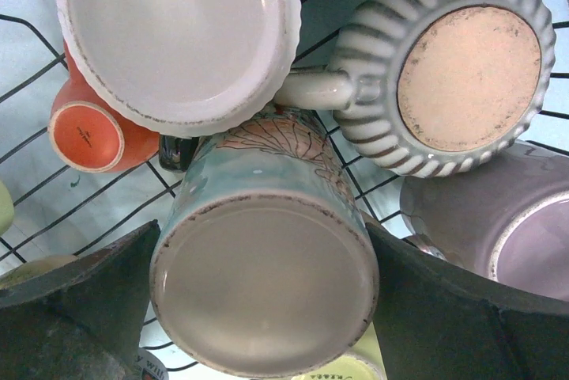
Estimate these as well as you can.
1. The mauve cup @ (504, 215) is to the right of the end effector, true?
Yes.
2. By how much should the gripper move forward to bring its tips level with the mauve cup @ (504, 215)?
0.7 cm.
